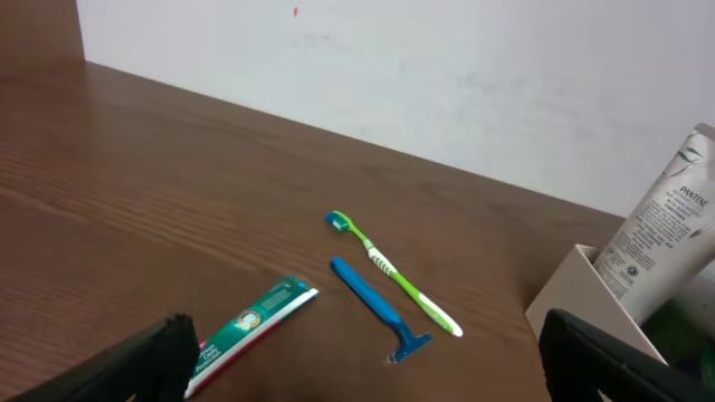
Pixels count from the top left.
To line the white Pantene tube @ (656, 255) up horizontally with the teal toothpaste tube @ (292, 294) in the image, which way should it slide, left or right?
left
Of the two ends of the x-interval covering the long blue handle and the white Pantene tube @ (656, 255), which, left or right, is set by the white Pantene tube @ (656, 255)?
right
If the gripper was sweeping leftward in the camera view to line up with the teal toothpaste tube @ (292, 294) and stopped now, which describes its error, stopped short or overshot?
stopped short
